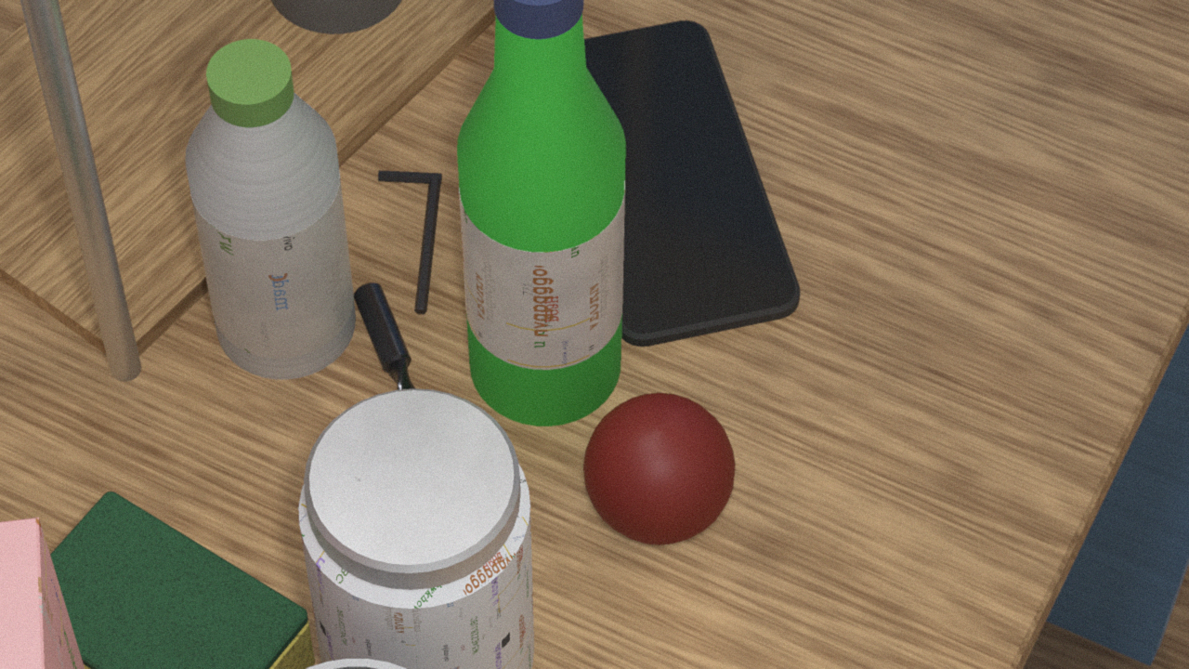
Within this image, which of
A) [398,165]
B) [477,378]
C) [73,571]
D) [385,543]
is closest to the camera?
[385,543]

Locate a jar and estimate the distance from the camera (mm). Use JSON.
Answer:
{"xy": [419, 536], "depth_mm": 942}

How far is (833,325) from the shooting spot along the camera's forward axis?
3.757 feet

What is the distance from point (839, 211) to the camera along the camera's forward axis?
1.18 meters

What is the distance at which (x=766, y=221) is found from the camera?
1.16 m

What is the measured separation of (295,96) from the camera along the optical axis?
1.04 meters

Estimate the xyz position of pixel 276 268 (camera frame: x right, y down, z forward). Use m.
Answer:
(-0.118, -0.024, 1.069)

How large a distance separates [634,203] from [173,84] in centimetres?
20.2

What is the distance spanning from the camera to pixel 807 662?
1.06 meters

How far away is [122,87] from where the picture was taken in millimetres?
1200

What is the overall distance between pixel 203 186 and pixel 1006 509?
0.33 m

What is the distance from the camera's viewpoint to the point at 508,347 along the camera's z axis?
107.8 cm

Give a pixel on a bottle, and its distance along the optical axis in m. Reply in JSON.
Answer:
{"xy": [542, 222], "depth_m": 1.008}

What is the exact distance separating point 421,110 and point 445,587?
313 millimetres

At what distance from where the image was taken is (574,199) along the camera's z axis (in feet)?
3.29

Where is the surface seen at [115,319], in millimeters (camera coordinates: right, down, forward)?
(-182, -6, 1094)

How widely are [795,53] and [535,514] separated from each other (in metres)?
0.25

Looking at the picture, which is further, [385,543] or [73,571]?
[73,571]

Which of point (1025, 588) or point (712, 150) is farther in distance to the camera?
point (712, 150)
